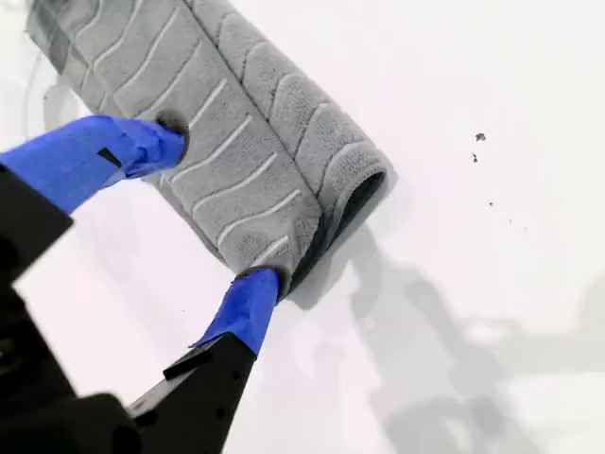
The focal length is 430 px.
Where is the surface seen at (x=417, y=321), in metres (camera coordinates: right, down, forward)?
(0.053, 0.045, 0.202)

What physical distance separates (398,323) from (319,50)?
0.457ft

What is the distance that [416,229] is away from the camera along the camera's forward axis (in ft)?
0.648

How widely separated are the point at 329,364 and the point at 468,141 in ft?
0.435

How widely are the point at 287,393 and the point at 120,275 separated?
0.160 m

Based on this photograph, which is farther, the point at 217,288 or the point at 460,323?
the point at 217,288

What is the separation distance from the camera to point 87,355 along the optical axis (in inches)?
13.88

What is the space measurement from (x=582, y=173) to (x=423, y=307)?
0.085m

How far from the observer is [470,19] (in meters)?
0.174

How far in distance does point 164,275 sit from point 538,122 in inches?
9.34

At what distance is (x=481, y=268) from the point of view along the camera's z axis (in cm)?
18.4

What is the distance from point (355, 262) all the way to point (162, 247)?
146mm

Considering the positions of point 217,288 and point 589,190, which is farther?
point 217,288

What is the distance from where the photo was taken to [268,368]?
0.254m

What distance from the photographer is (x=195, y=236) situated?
270mm

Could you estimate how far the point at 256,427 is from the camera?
0.263 metres

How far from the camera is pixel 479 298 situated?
0.186 metres

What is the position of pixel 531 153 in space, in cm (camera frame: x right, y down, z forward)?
(8.9, -2.9, 16.9)

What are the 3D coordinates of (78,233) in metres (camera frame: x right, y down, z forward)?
(-0.183, 0.005, 0.346)

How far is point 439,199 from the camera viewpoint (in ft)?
0.625
